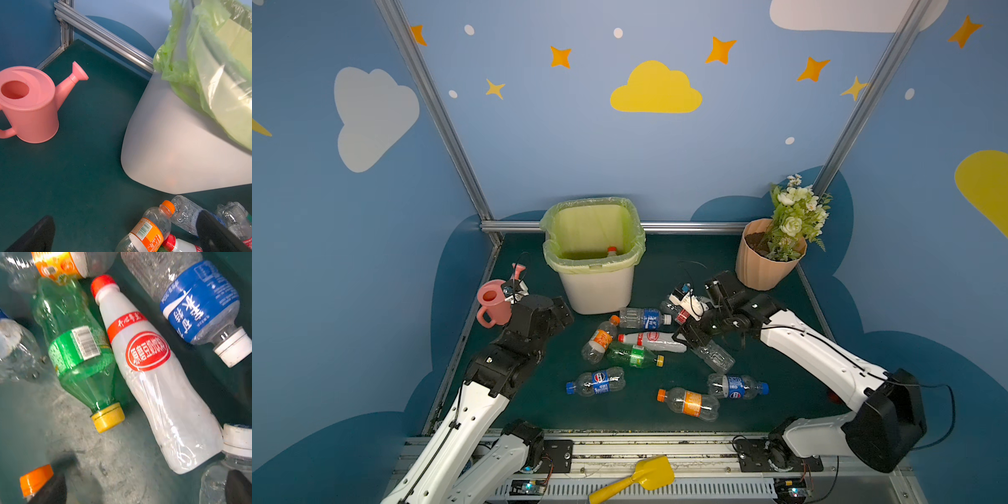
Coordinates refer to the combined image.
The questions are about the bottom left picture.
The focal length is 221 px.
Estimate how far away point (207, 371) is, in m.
0.241
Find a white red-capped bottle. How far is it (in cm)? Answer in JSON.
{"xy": [157, 381], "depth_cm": 19.0}
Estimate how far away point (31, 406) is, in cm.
27.4
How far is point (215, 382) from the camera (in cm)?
23.8
